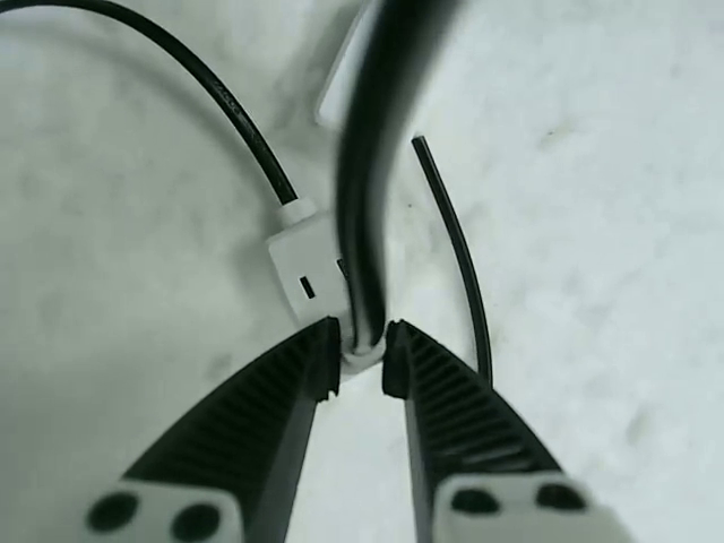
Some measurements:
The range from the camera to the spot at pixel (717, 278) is 17.6 cm.
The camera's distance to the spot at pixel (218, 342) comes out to 17.3 cm.
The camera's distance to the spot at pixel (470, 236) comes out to 17.2 cm.
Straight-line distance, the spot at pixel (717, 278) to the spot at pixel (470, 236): 8.6 cm.
